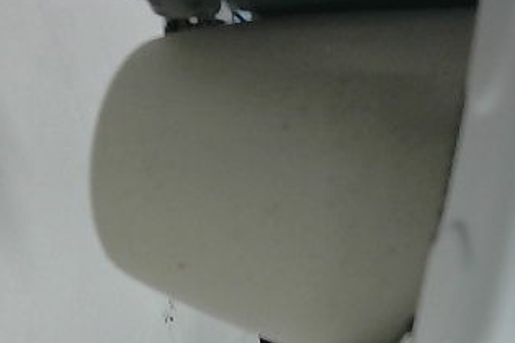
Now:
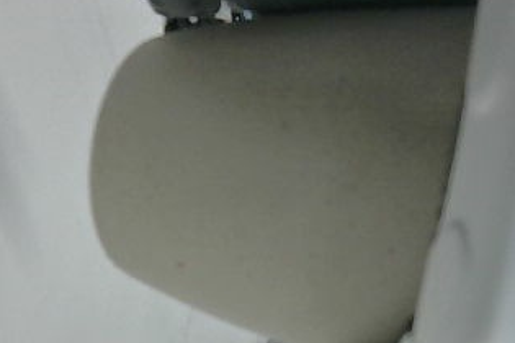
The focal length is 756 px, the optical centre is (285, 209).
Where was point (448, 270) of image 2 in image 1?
moved
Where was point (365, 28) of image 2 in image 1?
moved
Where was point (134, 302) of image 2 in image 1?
[17, 34]
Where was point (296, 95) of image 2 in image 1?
moved
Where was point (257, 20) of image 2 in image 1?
moved
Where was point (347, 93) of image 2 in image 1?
moved
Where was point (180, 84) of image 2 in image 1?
moved
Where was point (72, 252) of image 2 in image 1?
out of view
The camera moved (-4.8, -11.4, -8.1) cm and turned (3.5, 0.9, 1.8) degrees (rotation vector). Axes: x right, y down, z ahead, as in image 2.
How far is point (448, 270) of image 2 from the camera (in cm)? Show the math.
In image 1: it moved, so can't triangulate
Depth by eye ≈ 8.4 cm
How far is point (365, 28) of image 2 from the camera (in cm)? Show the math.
In image 1: it moved, so can't triangulate
Depth by eye ≈ 11.0 cm
